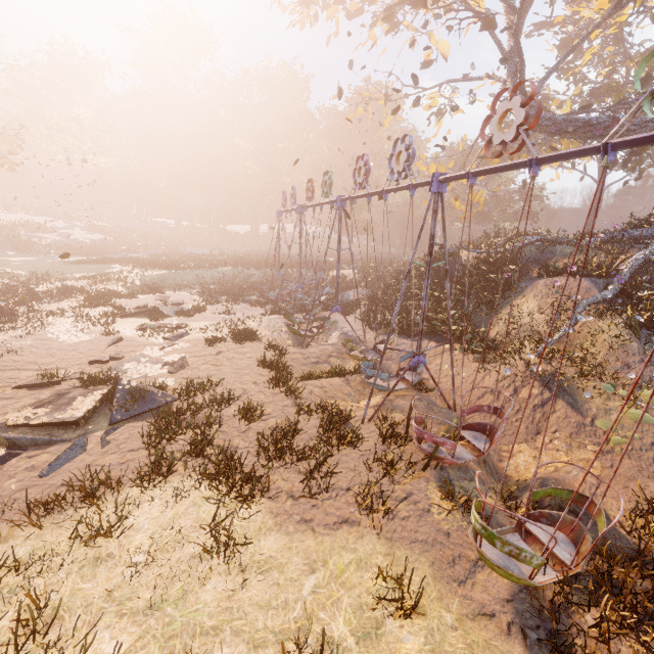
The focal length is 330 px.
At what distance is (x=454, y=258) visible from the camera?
17.1 meters

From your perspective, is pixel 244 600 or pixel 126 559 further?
pixel 126 559

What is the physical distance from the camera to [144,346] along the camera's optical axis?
44.7 ft

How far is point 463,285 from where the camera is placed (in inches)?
653

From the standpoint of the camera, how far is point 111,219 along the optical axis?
64125 millimetres

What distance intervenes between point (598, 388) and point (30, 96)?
81.1 metres

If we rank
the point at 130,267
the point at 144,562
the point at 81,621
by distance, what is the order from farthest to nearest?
the point at 130,267, the point at 144,562, the point at 81,621

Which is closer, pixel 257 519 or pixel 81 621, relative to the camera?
pixel 81 621

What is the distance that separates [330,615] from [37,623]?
353cm

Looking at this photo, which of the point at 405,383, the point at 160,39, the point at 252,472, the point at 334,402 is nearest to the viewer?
the point at 252,472

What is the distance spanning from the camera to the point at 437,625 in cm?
427

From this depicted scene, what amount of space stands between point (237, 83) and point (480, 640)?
81587 mm

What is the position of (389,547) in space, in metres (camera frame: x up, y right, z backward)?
(-3.57, 1.02, -5.30)

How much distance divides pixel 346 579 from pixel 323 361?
9.02m

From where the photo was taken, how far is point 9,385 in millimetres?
10039

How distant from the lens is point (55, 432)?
7.84 metres

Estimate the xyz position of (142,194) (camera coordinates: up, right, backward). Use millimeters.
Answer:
(27569, -38427, -68125)

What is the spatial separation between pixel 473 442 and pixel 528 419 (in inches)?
126

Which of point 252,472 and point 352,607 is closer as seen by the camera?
point 352,607

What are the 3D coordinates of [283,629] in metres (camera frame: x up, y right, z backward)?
(-3.86, -0.55, -4.17)

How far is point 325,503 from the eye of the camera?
20.1 ft

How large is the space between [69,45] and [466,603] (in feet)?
265

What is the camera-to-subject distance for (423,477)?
6957mm
